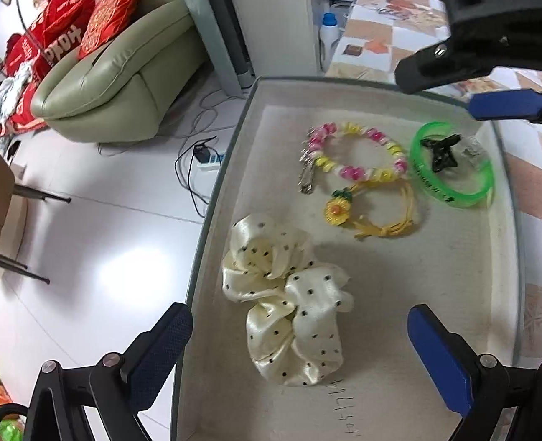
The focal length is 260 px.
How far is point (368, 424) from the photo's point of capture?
0.120 meters

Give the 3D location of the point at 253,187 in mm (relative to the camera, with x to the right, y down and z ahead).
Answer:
(-13, -25, 196)

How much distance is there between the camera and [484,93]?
4.18 inches

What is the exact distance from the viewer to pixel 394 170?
0.163 metres

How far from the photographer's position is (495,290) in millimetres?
127

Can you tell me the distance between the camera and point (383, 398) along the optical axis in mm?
124

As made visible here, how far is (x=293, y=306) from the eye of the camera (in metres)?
0.131

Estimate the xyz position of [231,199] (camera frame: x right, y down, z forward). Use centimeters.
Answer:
(-2.8, -1.5, 18.2)

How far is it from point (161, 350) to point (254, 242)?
6.5 centimetres

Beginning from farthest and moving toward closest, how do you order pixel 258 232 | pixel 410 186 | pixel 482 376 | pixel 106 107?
pixel 106 107
pixel 410 186
pixel 258 232
pixel 482 376

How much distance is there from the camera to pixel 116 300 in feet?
2.719

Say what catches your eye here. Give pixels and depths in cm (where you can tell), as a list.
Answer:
- green sofa [116, 65]: 52.6 cm
- cream polka-dot scrunchie [287, 299]: 13.3 cm
- shallow beige tray [441, 262]: 14.7 cm
- pink-and-yellow bead bracelet [354, 152]
- power strip [209, 166]: 89.5 cm
- sunflower [363, 212]: 17.0 cm

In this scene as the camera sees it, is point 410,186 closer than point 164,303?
Yes

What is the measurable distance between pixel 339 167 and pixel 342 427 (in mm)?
177

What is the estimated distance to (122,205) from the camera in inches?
38.07

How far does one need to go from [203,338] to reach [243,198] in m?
0.104

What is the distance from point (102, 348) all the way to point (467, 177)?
46.38 inches

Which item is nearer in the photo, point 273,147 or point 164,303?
point 273,147
